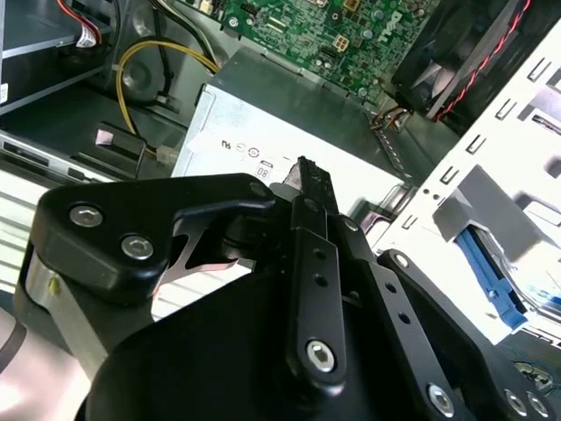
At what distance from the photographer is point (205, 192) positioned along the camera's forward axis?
0.104 metres

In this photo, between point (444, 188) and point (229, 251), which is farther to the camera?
point (444, 188)

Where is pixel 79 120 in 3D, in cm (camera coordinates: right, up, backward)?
(-16.6, 7.4, -29.2)

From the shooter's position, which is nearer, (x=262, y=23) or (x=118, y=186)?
(x=118, y=186)

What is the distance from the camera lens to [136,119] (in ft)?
1.101

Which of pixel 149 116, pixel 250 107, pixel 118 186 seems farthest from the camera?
pixel 149 116

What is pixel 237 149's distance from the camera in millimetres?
217

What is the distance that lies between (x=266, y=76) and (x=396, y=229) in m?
0.150

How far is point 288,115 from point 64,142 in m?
0.167

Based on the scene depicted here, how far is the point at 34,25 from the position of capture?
242 millimetres

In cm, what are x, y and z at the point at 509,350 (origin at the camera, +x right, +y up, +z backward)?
(113.5, -69.0, -175.7)

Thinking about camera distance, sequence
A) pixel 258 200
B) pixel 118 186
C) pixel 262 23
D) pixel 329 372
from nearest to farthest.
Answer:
pixel 329 372 → pixel 118 186 → pixel 258 200 → pixel 262 23

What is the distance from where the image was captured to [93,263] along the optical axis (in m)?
0.071

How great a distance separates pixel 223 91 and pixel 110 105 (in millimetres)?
189

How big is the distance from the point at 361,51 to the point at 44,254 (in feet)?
1.001

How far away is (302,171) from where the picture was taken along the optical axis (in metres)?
0.152

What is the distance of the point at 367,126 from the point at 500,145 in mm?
168

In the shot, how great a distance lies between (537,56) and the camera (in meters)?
0.168

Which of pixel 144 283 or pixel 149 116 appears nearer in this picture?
pixel 144 283

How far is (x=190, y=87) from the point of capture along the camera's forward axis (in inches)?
13.66

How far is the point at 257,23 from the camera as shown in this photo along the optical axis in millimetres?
304

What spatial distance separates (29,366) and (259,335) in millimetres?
439

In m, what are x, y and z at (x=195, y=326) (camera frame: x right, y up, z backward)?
(-0.016, -0.022, -0.069)
